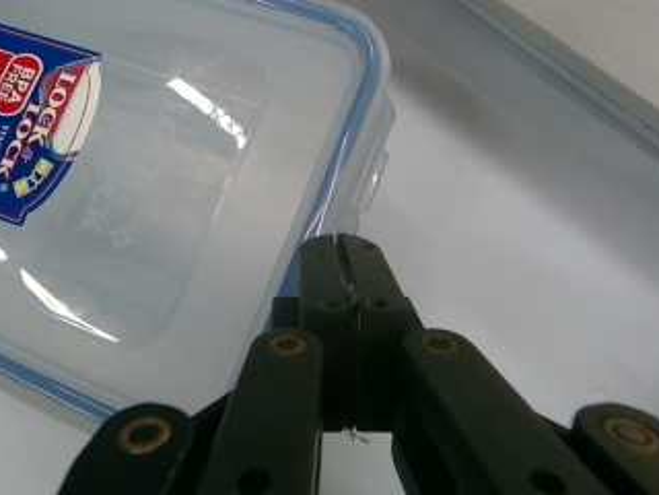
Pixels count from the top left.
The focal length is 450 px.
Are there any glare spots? Yes, bright white reflections show on the clear plastic.
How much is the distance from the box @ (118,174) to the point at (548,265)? Around 0.152 meters
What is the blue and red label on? It is on the clear plastic container.
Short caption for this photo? Robot gripper beside a clear plastic container
